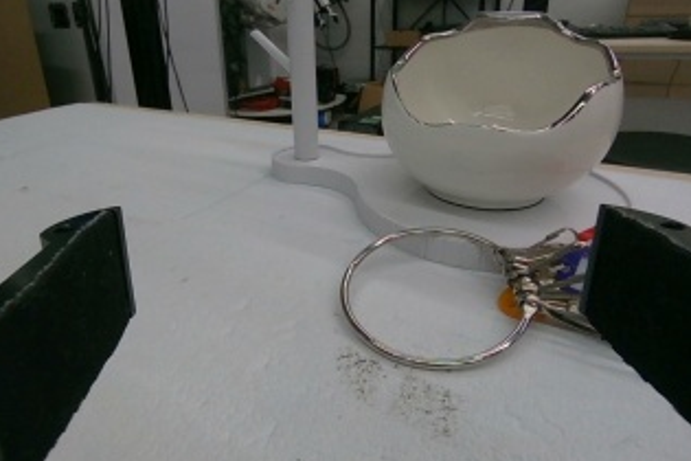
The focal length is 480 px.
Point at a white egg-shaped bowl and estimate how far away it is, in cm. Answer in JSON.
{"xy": [501, 113], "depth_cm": 32.9}
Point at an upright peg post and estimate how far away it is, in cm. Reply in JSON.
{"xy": [301, 49], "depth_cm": 35.0}
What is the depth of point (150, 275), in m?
0.257
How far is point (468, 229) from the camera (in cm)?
26.5
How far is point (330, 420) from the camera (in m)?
0.164
